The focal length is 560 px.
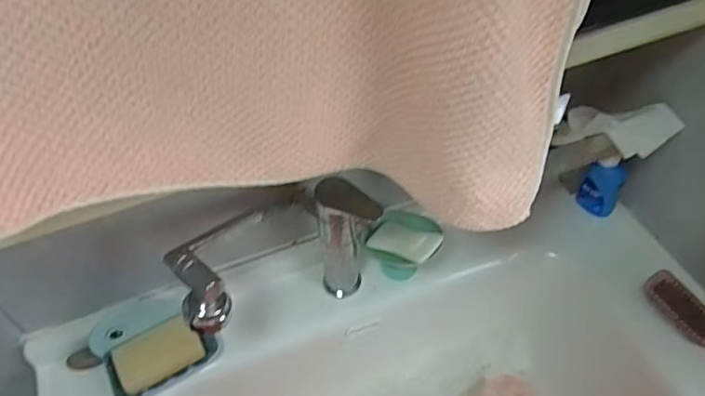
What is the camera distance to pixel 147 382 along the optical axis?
651 millimetres

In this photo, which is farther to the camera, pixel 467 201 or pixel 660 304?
pixel 660 304

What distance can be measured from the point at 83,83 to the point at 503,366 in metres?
0.665

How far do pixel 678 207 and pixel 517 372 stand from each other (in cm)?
30.5

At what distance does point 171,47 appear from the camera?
0.344 metres

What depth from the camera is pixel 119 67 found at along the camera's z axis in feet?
1.136

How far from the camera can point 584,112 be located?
68.0 centimetres

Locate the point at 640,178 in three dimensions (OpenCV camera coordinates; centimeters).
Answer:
(38.1, -2.5, 74.2)

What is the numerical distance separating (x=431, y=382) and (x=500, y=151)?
1.576 ft

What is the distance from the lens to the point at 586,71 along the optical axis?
2.303 feet

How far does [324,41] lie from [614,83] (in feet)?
1.533

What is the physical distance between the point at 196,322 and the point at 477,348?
1.402 ft

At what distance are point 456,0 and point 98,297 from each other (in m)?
0.579

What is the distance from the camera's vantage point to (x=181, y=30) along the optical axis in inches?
13.31

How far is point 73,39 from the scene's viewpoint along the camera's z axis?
324 mm

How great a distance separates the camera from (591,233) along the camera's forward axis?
0.804 metres

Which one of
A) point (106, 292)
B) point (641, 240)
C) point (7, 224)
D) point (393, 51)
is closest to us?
point (7, 224)

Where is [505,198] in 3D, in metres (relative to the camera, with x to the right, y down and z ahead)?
(0.120, 0.000, 0.439)

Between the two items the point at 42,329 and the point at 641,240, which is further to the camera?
the point at 641,240

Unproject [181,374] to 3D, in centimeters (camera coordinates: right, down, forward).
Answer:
(-20.3, 21.0, 66.7)

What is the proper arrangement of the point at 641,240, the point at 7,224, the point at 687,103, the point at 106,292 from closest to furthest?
the point at 7,224
the point at 687,103
the point at 106,292
the point at 641,240

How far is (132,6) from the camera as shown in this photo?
1.054ft
